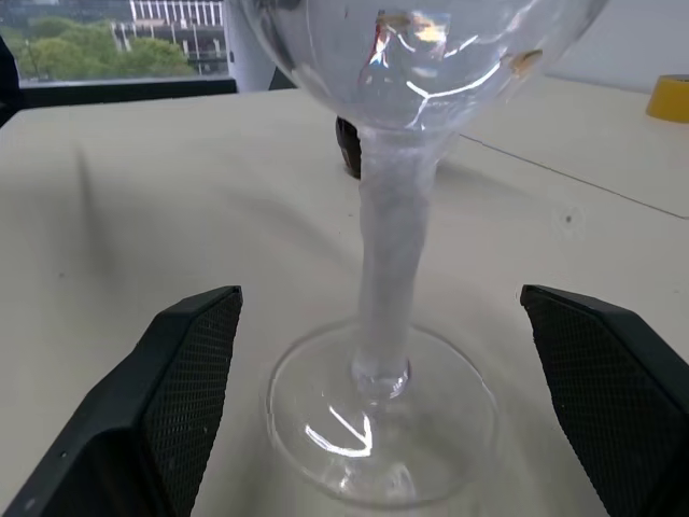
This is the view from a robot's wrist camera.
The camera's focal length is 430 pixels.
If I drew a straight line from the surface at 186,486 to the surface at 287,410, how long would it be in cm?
5.8
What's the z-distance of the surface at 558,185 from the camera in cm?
28.7
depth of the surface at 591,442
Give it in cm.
7.5
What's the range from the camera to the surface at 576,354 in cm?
8.0
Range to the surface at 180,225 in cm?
23.2
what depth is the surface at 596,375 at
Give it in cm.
7.4
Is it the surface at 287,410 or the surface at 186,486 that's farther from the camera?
surface at 287,410
